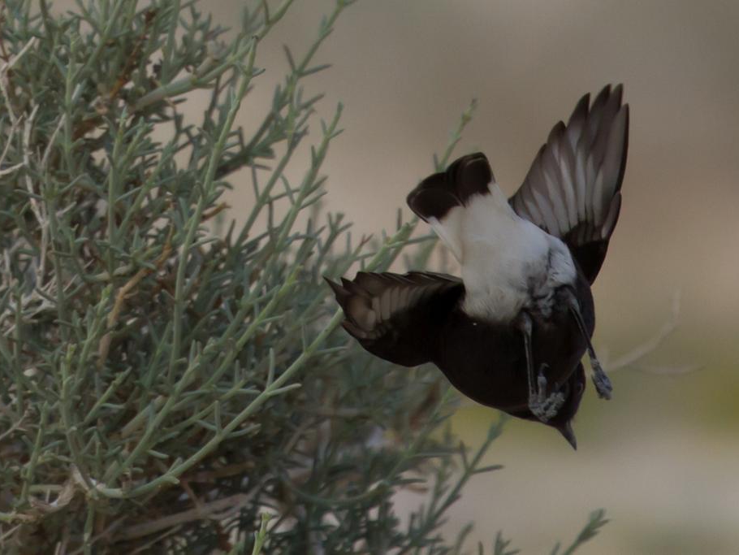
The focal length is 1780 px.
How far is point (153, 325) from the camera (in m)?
0.692
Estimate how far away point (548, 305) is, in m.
0.683
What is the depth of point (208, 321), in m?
0.705
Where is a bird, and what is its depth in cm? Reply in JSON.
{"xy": [507, 272], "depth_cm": 67.6}
